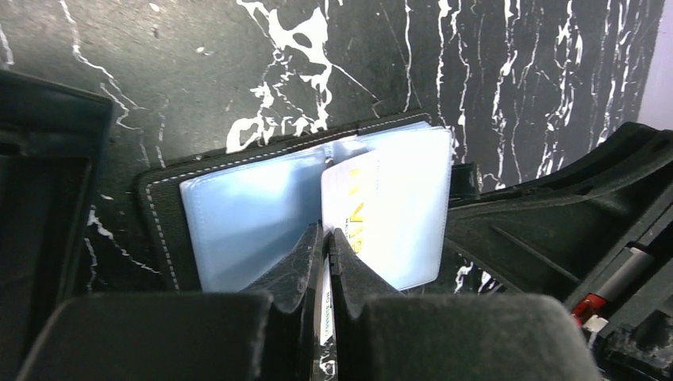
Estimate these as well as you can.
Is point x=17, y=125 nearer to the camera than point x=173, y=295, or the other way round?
Point x=173, y=295.
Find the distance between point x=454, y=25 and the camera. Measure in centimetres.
About 19.5 cm.
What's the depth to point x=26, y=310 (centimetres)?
About 8.1 cm.
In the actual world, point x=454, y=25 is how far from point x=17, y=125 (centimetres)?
About 20.2 cm.
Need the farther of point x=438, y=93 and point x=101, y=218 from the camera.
Point x=438, y=93.
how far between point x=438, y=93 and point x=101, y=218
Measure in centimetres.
About 17.9 cm.
